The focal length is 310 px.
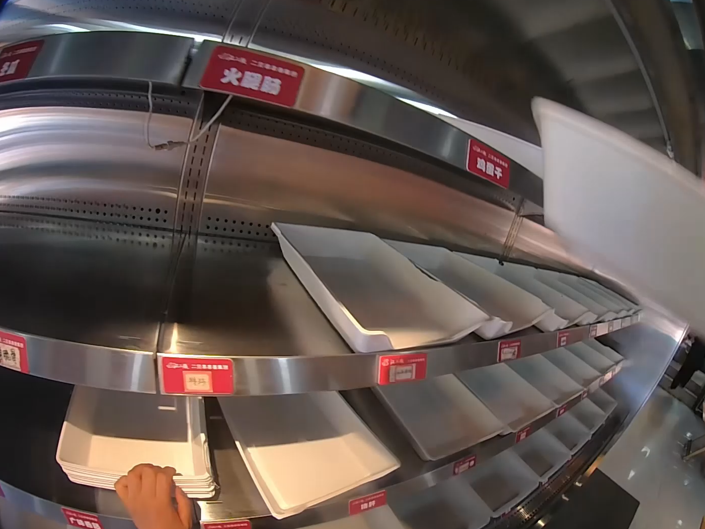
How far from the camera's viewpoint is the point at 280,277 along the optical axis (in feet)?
1.93

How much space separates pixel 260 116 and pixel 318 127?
0.14 meters

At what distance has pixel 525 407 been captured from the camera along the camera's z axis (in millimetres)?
773

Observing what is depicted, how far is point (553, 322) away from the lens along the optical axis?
2.024 feet

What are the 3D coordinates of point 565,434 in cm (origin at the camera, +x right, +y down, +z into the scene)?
(104.4, 87.5, 112.8)

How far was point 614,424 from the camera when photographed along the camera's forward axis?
3.888 ft

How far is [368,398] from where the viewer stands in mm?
772

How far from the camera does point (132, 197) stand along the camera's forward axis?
1.770 feet

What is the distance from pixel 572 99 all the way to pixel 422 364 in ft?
3.94

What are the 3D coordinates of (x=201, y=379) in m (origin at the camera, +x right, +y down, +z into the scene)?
(-0.160, 0.115, 0.281)

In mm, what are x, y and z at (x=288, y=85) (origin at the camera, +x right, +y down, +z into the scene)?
(-55, -140, 214)

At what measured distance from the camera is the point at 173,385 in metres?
0.27

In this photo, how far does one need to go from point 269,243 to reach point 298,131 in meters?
0.26

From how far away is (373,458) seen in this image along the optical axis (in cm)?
52.3

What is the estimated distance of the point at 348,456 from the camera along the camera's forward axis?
52.4 cm
